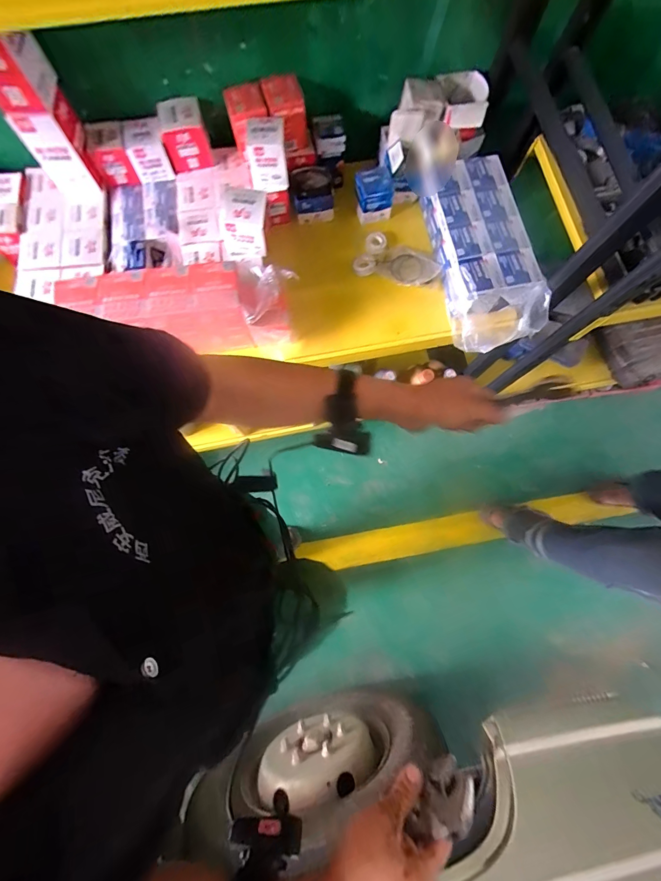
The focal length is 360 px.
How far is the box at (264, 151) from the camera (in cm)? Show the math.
Endpoints: (262, 118), (269, 194)
Actual size ≈ 16.0 cm
Size in pixels = √((269 - 262)² + (194 - 118)²) = 76 px
Depth = focal length · actual size / size in pixels = 360 · 16.0 / 76 = 75.8 cm
